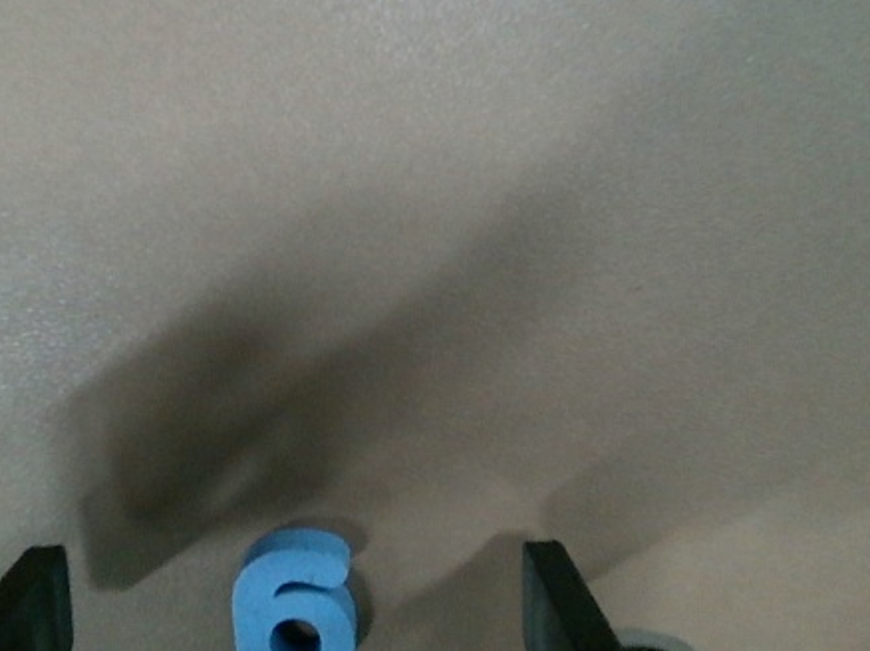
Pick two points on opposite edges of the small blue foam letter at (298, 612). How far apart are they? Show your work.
Real span ≈ 2.4 cm
Edge pixels: (233, 612), (354, 612)
Apparent span = 354 − 233 = 121 px
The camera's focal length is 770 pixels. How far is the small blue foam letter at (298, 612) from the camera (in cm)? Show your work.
Distance from the camera = focal length × real span / apparent span = 770 × 2.4 / 121 = 15.3 cm
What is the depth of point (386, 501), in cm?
15.1
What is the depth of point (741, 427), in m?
0.15
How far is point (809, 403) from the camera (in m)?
0.14
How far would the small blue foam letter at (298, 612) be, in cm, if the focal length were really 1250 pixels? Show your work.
Distance from the camera = focal length × real span / apparent span = 1250 × 2.4 / 121 = 24.8 cm
